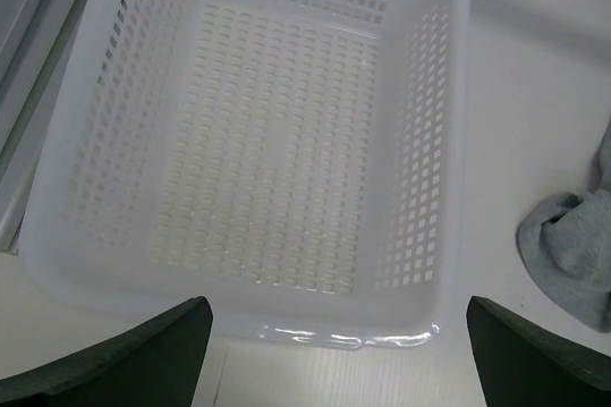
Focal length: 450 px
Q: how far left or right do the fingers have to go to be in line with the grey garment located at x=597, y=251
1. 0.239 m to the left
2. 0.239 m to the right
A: 2
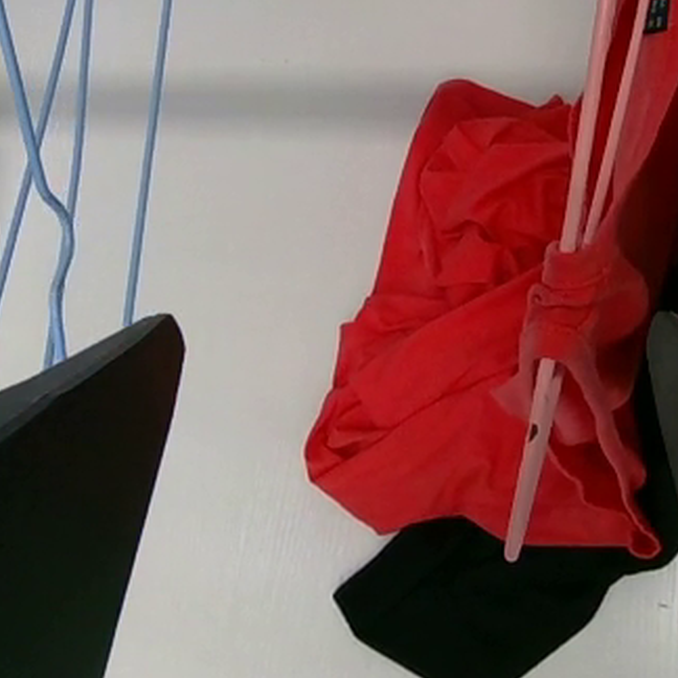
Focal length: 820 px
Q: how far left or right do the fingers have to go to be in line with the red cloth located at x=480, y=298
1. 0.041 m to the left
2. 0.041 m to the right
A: 2
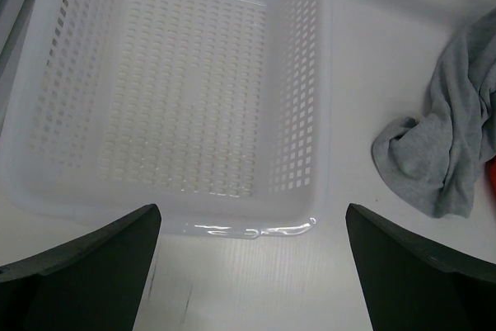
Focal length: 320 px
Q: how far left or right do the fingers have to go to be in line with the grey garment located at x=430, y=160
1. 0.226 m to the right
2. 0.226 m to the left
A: 1
